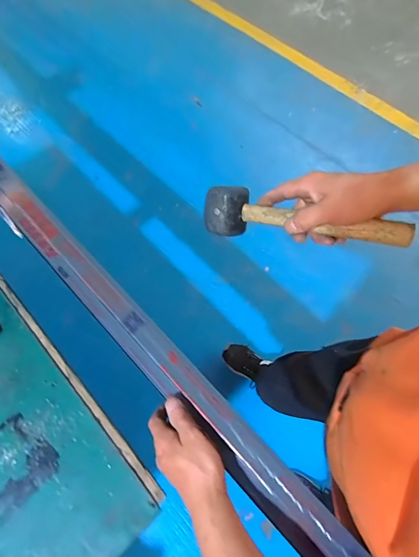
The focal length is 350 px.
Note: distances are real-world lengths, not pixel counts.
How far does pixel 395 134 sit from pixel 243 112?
75.9 cm

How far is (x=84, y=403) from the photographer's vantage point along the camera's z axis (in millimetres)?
530

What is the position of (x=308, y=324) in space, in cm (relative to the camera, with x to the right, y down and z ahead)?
(39.3, 18.2, 137.8)

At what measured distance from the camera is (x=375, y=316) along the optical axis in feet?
4.422

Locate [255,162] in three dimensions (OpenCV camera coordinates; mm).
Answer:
(219, -557, 1673)

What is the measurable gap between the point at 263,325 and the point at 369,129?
113.6cm

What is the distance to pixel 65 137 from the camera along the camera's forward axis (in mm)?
1600

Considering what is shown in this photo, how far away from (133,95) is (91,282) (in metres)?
1.597

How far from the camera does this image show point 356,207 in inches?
15.13

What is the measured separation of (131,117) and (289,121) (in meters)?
0.803

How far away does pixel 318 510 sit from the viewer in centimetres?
37.0

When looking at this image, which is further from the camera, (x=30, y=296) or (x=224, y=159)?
(x=224, y=159)

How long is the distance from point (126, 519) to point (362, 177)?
20.38 inches

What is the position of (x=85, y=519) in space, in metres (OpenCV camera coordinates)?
(-0.161, 0.315, 0.466)

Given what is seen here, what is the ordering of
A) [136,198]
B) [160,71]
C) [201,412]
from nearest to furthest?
[201,412] → [136,198] → [160,71]

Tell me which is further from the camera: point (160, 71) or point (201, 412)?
point (160, 71)

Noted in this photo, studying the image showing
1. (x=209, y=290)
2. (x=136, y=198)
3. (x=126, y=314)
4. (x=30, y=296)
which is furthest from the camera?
(x=136, y=198)

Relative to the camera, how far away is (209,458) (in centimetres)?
39.4

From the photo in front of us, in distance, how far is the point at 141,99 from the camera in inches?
69.77

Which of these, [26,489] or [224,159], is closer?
[26,489]

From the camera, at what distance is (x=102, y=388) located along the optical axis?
90.2 centimetres

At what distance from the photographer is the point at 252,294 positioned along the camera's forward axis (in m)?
1.406

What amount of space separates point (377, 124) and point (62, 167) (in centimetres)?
153.9
